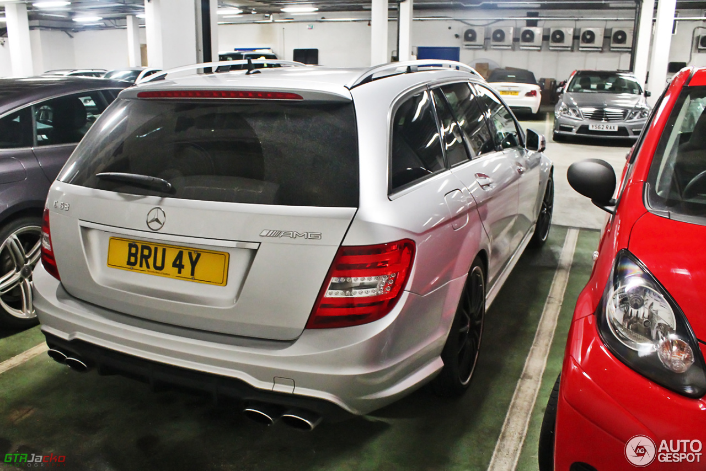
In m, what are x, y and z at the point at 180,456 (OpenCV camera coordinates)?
(-0.63, 0.80, 2.14)

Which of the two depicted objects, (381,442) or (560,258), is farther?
(560,258)

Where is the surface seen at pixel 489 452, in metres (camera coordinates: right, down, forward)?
(0.51, 0.81, 2.19)

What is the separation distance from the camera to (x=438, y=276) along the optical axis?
202cm

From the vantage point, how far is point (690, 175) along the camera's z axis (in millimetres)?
2113

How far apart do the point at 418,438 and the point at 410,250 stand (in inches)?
33.5

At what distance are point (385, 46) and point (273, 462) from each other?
16551mm

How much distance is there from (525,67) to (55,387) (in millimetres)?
24852

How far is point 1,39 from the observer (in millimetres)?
32250

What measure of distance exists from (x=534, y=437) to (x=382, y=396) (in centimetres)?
81

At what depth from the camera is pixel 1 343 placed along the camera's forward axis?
3.04 m

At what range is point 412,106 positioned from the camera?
228cm

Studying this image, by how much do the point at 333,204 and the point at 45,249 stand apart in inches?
45.2

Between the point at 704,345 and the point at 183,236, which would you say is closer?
the point at 704,345

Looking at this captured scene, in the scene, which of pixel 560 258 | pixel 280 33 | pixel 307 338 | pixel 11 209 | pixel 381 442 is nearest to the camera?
pixel 307 338

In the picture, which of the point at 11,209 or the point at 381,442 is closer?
the point at 381,442

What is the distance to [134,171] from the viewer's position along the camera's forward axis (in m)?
2.00

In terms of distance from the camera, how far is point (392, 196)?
188 cm

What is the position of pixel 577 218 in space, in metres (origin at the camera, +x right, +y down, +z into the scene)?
(2.22, -0.17, 5.82)

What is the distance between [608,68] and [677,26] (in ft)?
9.38

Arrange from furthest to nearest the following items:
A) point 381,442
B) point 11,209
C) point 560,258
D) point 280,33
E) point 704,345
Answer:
point 280,33 > point 560,258 > point 11,209 > point 381,442 > point 704,345

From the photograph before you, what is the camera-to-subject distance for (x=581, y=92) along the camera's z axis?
475 inches

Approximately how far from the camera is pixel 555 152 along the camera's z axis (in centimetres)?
1055
